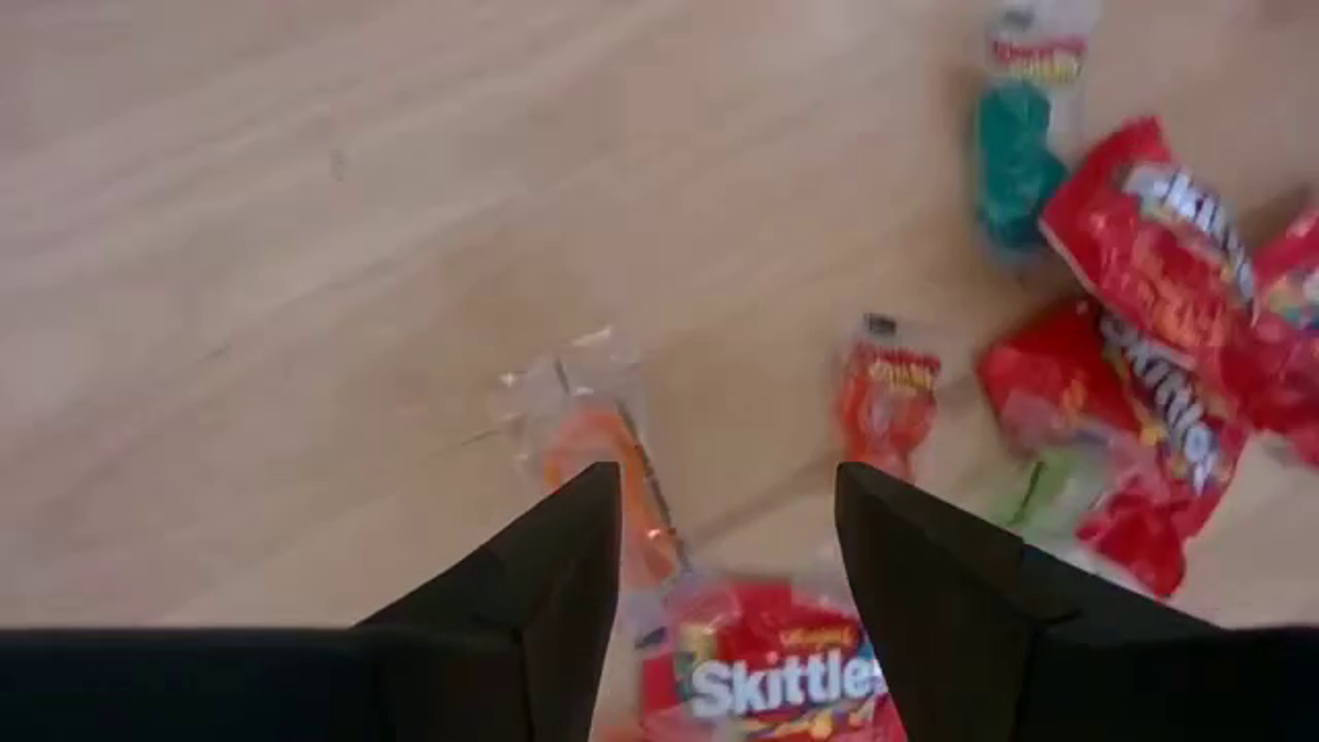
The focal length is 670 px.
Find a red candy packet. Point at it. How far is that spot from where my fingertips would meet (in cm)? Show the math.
Where the fingertips would meet: at (726, 494), depth ≈ 11.0 cm
Red candy packet: at (1138, 225), depth ≈ 17.0 cm
Ahead = object depth - fingertip depth = 17.0 - 11.0 = 6.0 cm
Right of the fingertips ≈ 11.2 cm
Down from the fingertips ≈ -5.8 cm
Distance = √(ahead² + right² + down²) = √(6.0² + 11.2² + (-5.8)²) = 14.0 cm
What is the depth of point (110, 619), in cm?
14.7
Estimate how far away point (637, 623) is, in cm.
17.6
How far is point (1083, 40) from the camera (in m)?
0.18
